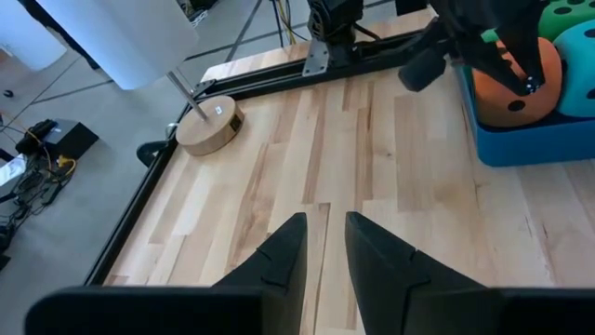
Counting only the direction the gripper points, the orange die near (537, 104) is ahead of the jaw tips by 9.9 in.
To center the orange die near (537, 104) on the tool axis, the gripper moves 10.3 in right and 0.4 in up.
